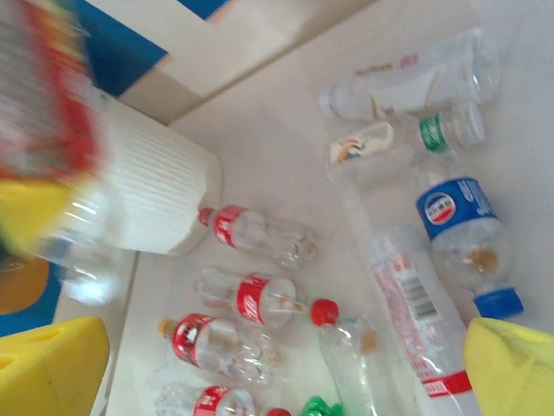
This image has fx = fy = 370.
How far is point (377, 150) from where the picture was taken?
approximately 14.6 inches
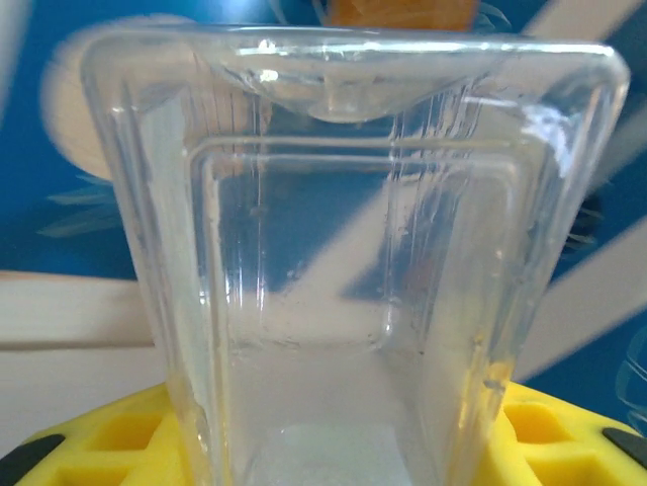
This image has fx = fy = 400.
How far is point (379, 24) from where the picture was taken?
approximately 14.2 inches
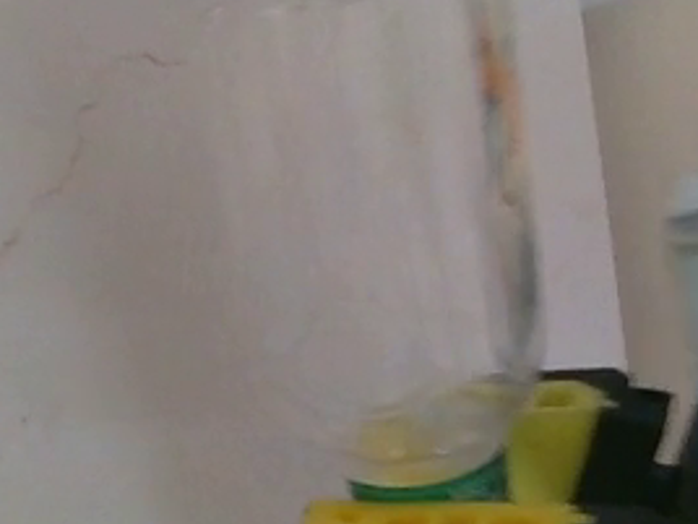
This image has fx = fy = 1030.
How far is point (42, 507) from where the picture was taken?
approximately 11.0 inches
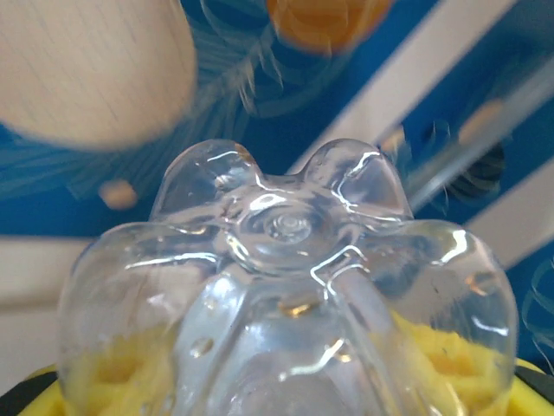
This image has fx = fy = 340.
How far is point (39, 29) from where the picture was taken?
approximately 9.5 inches
